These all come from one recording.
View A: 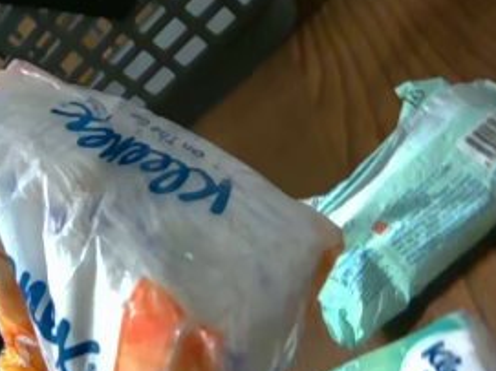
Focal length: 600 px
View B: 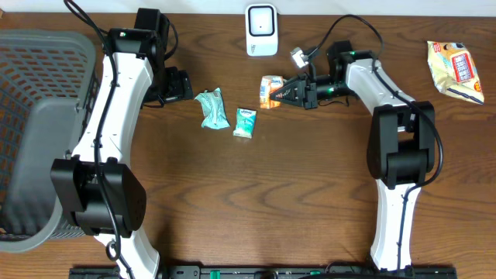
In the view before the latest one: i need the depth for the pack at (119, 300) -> The pack at (119, 300) sits about 0.064m away.
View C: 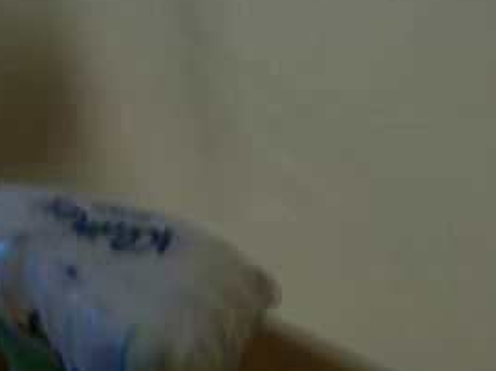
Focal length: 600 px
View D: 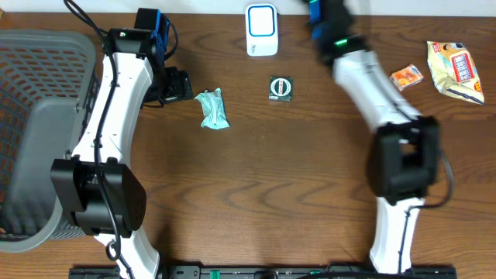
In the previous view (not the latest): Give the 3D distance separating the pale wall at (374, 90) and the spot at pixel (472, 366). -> It comes to 0.327m.
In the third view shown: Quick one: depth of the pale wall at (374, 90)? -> Around 0.245m.
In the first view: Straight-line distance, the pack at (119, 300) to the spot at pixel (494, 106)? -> About 0.223m.
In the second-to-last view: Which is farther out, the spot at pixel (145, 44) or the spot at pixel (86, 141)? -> The spot at pixel (86, 141) is the farther one.
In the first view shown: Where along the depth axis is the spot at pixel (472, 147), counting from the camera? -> Roughly 0.245m from the viewpoint.
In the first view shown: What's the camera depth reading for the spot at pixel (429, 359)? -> I'd say 0.200m.
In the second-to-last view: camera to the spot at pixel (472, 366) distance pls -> 0.493m from the camera.
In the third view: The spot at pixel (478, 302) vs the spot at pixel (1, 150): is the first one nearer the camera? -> no
